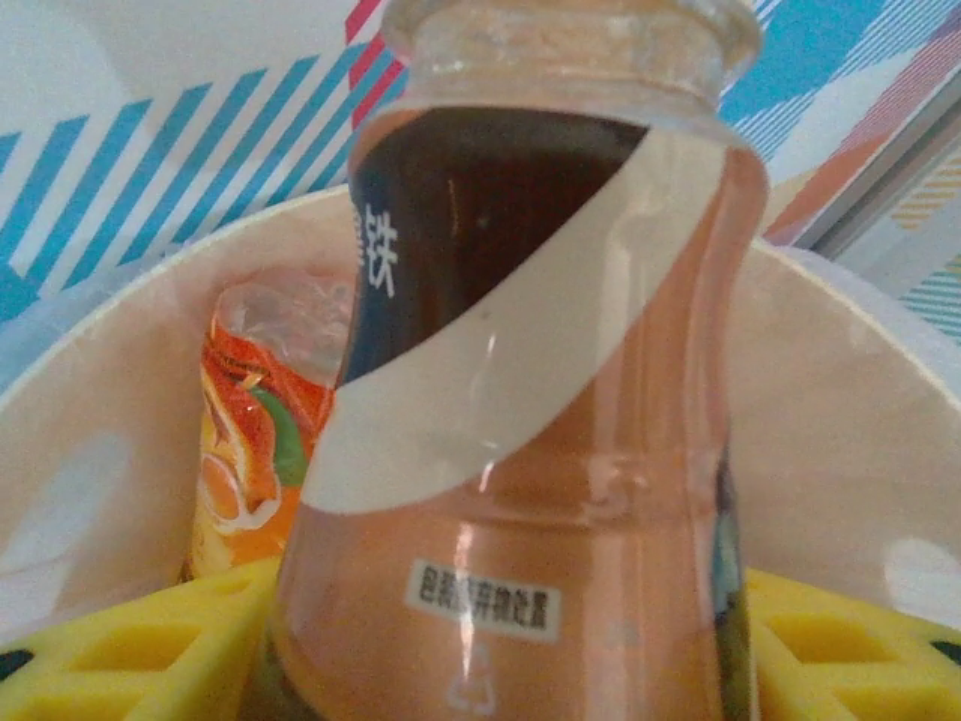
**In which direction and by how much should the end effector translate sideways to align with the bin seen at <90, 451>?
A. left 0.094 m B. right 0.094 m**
A

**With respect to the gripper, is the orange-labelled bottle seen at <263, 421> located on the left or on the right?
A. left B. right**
A

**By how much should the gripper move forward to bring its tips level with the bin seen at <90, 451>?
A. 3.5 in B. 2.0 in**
B

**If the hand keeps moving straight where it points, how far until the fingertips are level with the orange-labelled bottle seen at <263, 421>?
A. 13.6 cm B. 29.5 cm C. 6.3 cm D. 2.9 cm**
C

